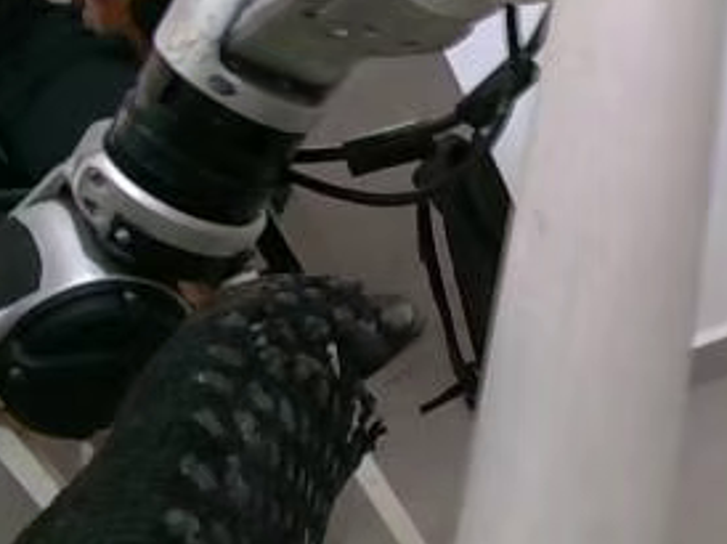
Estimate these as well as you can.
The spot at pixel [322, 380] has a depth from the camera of 3.5 inches.
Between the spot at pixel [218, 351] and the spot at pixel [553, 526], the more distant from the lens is the spot at pixel [553, 526].
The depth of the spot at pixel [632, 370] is 5.3 inches.
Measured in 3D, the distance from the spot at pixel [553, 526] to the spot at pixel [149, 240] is 9.5 inches.
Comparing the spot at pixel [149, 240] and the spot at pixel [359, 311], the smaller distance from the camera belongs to the spot at pixel [359, 311].
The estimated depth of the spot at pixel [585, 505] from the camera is 5.0 inches.
